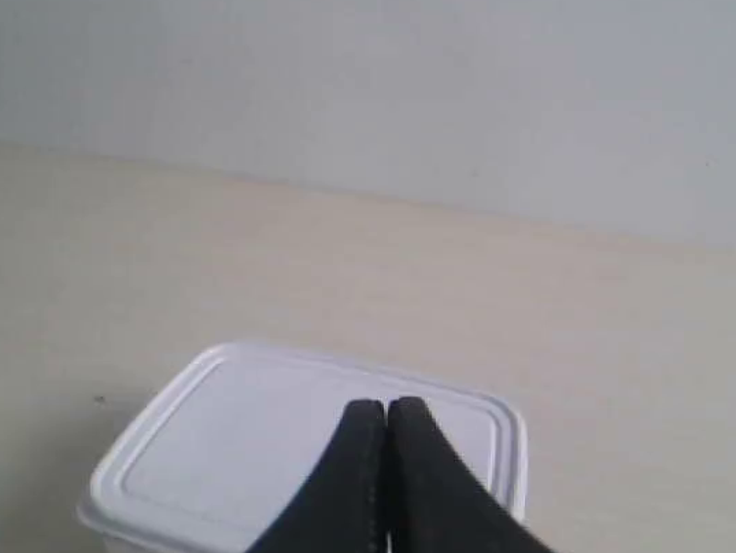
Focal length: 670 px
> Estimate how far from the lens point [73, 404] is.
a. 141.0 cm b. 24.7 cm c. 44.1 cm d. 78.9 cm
c
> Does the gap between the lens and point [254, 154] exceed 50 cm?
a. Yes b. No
a
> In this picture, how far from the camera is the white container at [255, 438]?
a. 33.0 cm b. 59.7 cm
a
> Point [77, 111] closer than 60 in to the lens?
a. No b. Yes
b
